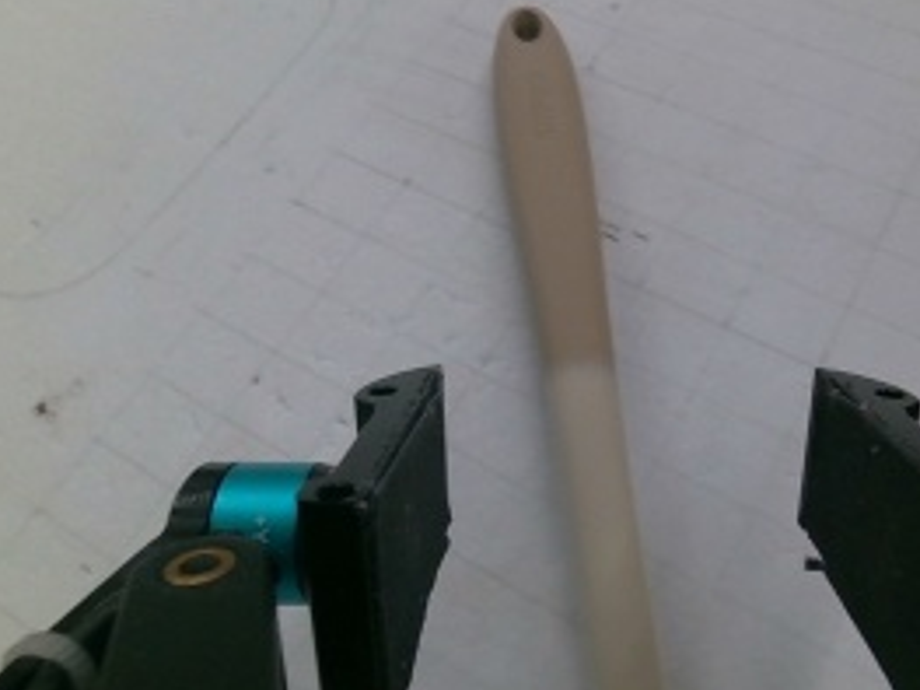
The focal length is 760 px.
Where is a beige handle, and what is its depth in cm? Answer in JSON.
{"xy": [582, 373], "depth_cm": 18.1}
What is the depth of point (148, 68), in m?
0.231
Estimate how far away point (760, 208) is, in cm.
20.0
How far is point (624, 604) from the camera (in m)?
0.159
